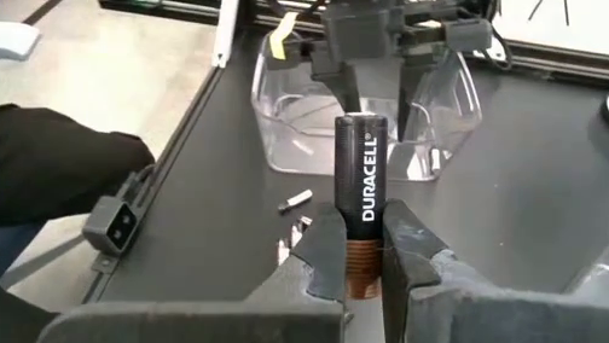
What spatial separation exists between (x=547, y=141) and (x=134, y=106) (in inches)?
58.22

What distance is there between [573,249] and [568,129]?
21.7cm

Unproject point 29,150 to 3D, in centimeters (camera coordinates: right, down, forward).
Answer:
(-43.7, -3.4, 61.7)

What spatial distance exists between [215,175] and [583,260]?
0.446 m

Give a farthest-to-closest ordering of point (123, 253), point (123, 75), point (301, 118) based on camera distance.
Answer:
point (123, 75) > point (301, 118) > point (123, 253)

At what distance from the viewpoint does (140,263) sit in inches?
16.81

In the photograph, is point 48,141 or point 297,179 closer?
point 297,179

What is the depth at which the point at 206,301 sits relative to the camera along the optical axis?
1.322 ft

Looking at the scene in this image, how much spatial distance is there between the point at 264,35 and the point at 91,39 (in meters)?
1.559

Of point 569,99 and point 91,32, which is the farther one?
point 91,32

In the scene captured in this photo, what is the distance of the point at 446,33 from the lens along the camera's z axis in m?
0.305

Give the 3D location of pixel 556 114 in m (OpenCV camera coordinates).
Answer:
(0.393, -0.089, 0.603)

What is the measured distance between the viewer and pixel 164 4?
29.69 inches

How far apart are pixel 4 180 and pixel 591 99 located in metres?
0.939

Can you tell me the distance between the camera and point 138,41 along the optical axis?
1874 mm

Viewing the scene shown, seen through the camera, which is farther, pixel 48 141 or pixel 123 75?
pixel 123 75

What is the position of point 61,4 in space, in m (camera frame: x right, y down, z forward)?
(-1.324, -0.909, 2.079)

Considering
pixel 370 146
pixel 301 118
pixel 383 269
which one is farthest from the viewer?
pixel 301 118

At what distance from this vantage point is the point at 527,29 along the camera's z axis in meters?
0.733

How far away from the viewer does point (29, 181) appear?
60.6 cm

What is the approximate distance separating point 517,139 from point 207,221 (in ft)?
1.470

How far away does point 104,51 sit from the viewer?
181.2 cm

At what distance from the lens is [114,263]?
1.386 ft
